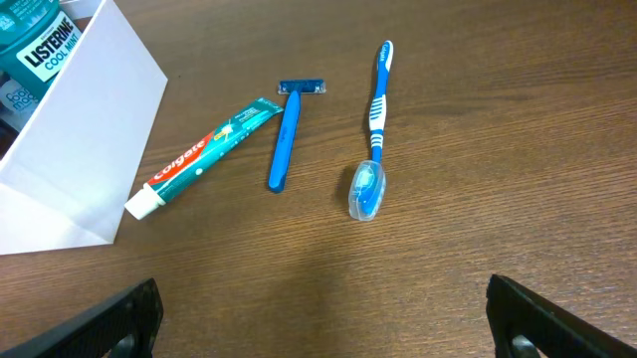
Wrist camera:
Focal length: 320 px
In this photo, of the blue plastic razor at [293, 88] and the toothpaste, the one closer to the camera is the toothpaste.
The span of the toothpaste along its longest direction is 14.2 cm.
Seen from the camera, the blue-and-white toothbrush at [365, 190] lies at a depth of 20.7 cm.
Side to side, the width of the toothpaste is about 2.2 cm.
